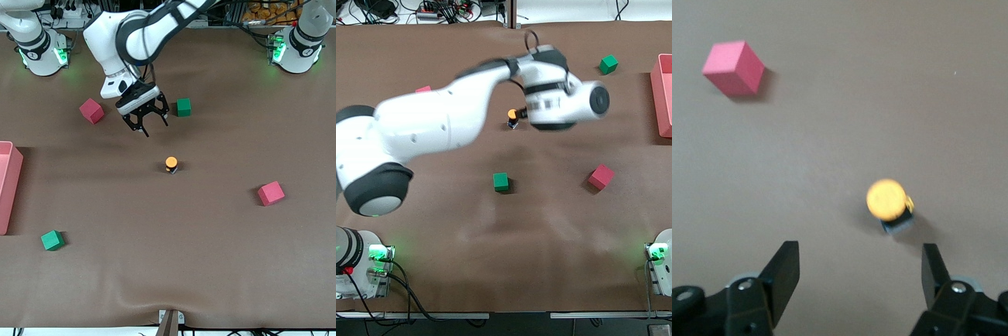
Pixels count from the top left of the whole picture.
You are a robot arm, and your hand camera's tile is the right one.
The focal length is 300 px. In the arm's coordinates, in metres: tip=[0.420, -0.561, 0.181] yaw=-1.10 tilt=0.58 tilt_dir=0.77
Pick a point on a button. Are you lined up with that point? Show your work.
Button: pixel (887, 201)
Spot straight below the gripper: (904, 284)
Offset right in the picture ≈ -0.002 m
Offset up in the picture ≈ 0.069 m
Picture right, in the arm's axes = (cos(yaw), sin(yaw)) = (cos(-1.10), sin(-1.10)) = (0.454, -0.891)
Picture up, in the arm's axes = (-sin(yaw), cos(yaw)) = (0.891, 0.454)
Move = offset right × picture right + offset up × picture up = -0.002 × (0.454, -0.891) + 0.069 × (0.891, 0.454) = (0.061, 0.033) m
Target = tip + move = (0.420, -0.561) + (0.061, 0.033) = (0.481, -0.528) m
Length of the move = √(0.061² + 0.033²) = 0.069 m
Lined up (within 0.02 m)? 0.069 ≥ 0.02, so no
